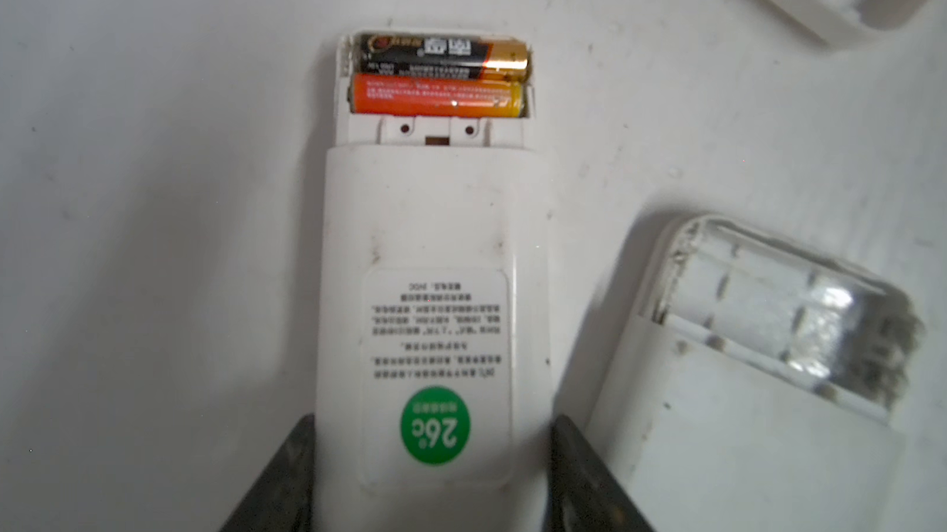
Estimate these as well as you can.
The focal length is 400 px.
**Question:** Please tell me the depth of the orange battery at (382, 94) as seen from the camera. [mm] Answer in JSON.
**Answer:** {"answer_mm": 98}

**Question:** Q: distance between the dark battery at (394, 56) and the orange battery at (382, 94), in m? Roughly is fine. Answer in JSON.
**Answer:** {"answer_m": 0.01}

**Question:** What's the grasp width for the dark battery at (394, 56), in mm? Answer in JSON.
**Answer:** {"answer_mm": 11}

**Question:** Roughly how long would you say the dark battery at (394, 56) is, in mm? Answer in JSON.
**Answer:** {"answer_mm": 43}

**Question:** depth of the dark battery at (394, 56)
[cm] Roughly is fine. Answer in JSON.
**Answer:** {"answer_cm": 10}

